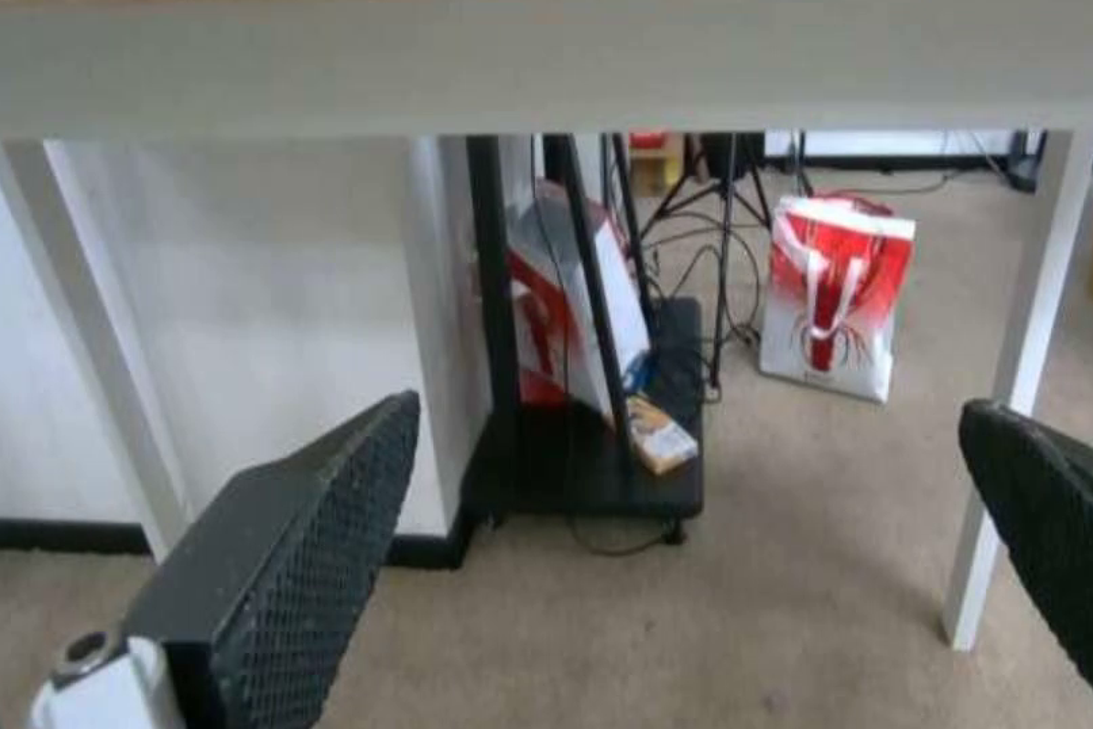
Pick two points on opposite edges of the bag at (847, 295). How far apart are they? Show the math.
Real size ≈ 26.6 cm
Edge pixels: (769, 283), (894, 303)
Apparent size = sqrt((894 - 769)^2 + (303 - 283)^2) = 127 px
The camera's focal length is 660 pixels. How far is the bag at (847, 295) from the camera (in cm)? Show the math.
Depth = focal length * real size / apparent size = 660 * 26.6 / 127 = 138.2 cm
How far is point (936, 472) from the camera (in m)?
1.303
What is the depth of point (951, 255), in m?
2.139
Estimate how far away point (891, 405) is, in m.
1.481
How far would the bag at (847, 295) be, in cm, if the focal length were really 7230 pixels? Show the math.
Depth = focal length * real size / apparent size = 7230 * 26.6 / 127 = 1514.3 cm
